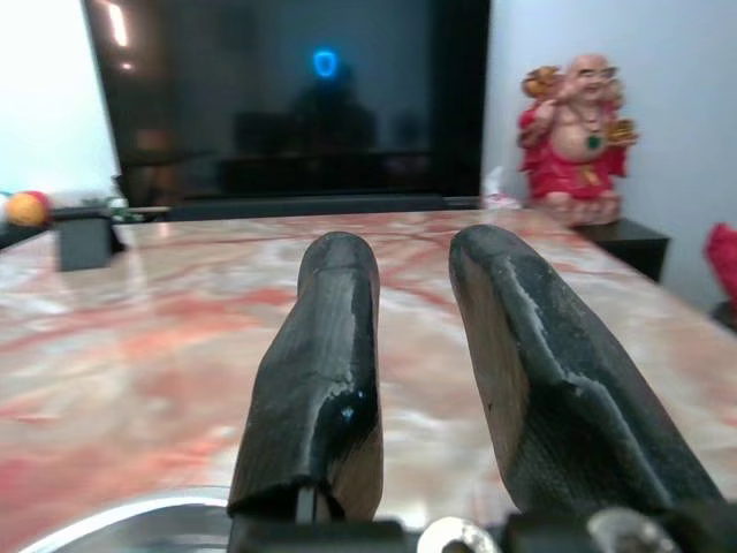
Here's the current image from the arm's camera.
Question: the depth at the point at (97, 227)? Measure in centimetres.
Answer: Roughly 62.6 cm.

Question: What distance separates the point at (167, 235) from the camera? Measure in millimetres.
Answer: Roughly 790 mm.

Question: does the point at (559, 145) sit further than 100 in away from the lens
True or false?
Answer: False.

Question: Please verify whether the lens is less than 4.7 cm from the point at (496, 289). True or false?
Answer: False.

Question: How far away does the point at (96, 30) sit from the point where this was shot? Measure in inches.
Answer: Roughly 48.4 in.

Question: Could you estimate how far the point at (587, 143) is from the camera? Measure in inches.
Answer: Roughly 49.9 in.

